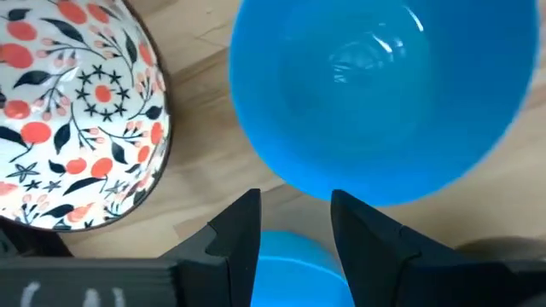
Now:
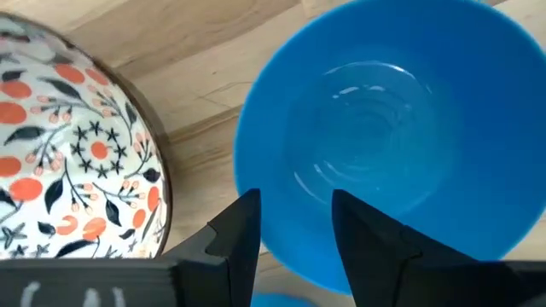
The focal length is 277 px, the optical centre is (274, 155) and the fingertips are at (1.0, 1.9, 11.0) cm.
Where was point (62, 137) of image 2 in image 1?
[67, 82]
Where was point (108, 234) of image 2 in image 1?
[115, 172]
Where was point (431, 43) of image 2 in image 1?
out of view
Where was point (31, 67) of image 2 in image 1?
[35, 5]
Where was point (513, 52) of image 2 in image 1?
out of view
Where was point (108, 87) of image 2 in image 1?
[109, 25]
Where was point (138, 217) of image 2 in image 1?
[142, 152]
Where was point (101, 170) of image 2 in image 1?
[106, 114]
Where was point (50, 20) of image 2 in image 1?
out of view
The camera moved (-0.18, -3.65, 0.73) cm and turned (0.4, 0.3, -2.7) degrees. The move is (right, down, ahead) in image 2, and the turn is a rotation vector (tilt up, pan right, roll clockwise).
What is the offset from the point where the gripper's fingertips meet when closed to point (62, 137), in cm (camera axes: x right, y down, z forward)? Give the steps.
Same point in image 1: (67, 82)
Lens distortion: small
Corrected for the turn = (67, 82) rotated by (-0.4, -0.3, 2.7) degrees = (69, 74)
Disparity in y = 74 − 137 = -63 px
Pixels from centre = 74 − 155 = -81 px
Depth = (focal length × move down − pixels from centre × move ahead) / disparity = (277 × (-3.65) − (-81) × 0.73) / (-63) = (-1011.05 − (-59.13)) / (-63) = -951.92 / (-63) = 15.1 cm
Right of the camera = (x − centre x) × depth / focal length = (62 − 274) × 15.1 / 277 = -11.6 cm
Down from the camera = (y − centre y) × depth / focal length = (137 − 155) × 15.1 / 277 = -1.0 cm
From the fingertips = (right, down, depth) − fingertips = (-11.6, -1.0, 15.1) − (1.0, 1.9, 11.0) = (-12.6, -2.9, 4.1) cm
Would closing now pinch that exact spot? no
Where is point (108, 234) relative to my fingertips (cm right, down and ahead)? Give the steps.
Same point in image 1: (115, 172)
Lens distortion: small
Corrected for the turn = (115, 172) rotated by (-0.4, -0.3, 2.7) degrees = (112, 166)
Disparity in y = 166 − 234 = -68 px
Pixels from centre = 166 − 155 = 11 px
Depth = (focal length × move down − pixels from centre × move ahead) / disparity = (277 × (-3.65) − 11 × 0.73) / (-68) = (-1011.05 − 8.03) / (-68) = -1019.08 / (-68) = 15.0 cm
Right of the camera = (x − centre x) × depth / focal length = (108 − 274) × 15.0 / 277 = -9.0 cm
Down from the camera = (y − centre y) × depth / focal length = (234 − 155) × 15.0 / 277 = 4.3 cm
From the fingertips = (right, down, depth) − fingertips = (-9.0, 4.3, 15.0) − (1.0, 1.9, 11.0) = (-10.0, 2.4, 4.0) cm
Would closing now pinch that exact spot? no
